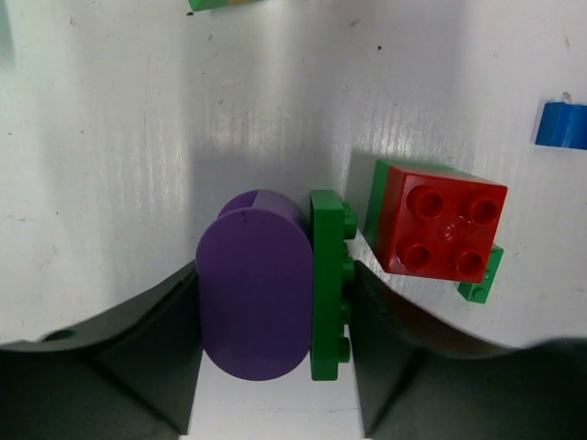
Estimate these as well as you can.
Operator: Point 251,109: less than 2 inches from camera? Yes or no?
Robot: No
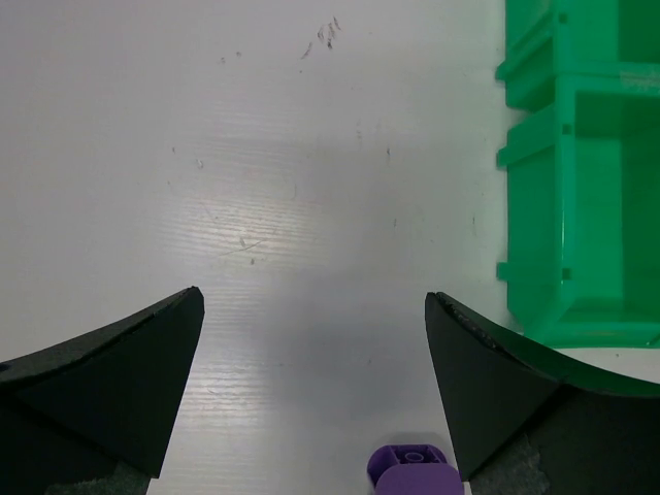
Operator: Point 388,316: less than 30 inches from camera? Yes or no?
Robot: Yes
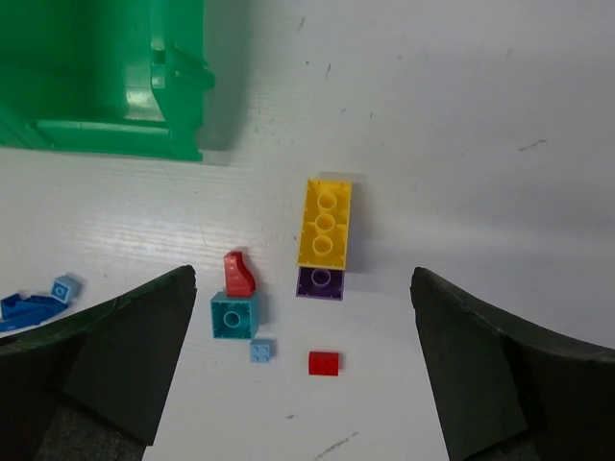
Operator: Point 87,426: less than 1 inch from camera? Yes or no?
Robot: No
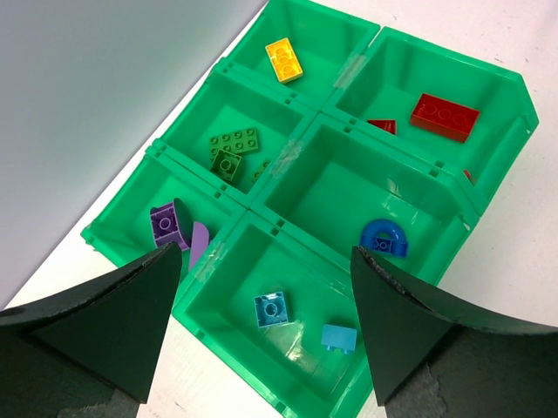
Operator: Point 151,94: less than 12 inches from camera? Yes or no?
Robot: No
